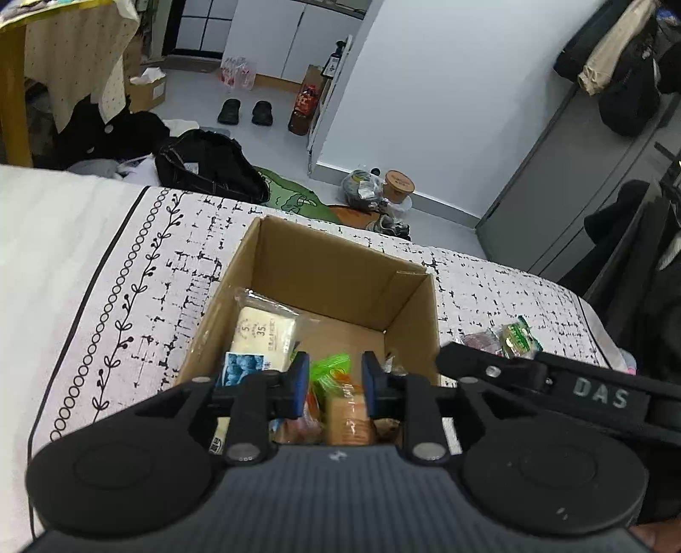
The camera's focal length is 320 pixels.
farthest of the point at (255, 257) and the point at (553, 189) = point at (553, 189)
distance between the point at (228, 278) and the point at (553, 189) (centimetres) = 142.5
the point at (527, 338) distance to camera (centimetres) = 37.4
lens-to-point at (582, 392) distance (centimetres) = 7.6
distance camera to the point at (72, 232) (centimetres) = 26.8
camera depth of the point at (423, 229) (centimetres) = 141.9
